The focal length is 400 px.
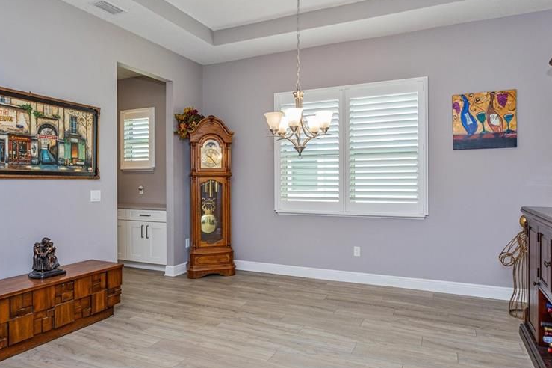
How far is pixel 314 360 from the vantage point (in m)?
2.91

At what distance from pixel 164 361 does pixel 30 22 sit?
3154 mm

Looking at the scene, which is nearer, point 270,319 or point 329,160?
point 270,319

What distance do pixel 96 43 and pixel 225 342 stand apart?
3323mm

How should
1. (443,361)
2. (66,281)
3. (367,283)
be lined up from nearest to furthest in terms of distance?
(443,361), (66,281), (367,283)

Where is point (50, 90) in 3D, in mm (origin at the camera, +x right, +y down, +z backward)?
(-2129, -879, -3759)

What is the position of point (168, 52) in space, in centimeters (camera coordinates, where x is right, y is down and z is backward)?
(-143, -174, -527)

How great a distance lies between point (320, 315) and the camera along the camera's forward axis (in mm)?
3862

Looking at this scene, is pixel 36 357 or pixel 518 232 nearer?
pixel 36 357

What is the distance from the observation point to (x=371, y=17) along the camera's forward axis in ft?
14.0

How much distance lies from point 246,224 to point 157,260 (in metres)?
1.35

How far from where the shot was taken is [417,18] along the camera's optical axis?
13.9 ft

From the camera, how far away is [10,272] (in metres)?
3.42

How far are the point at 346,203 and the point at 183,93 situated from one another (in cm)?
273

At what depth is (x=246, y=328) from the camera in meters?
3.53

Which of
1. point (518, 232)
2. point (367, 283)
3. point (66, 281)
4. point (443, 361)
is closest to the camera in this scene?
point (443, 361)

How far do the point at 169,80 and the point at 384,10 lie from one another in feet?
9.41

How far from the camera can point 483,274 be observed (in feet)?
14.3

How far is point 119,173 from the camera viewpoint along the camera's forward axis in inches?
250

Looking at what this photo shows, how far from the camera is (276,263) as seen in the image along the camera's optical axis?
550 cm

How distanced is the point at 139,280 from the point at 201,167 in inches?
65.6

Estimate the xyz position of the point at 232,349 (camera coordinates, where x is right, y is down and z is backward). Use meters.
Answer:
(-0.34, 1.28, -3.11)

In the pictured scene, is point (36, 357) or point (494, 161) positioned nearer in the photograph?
point (36, 357)
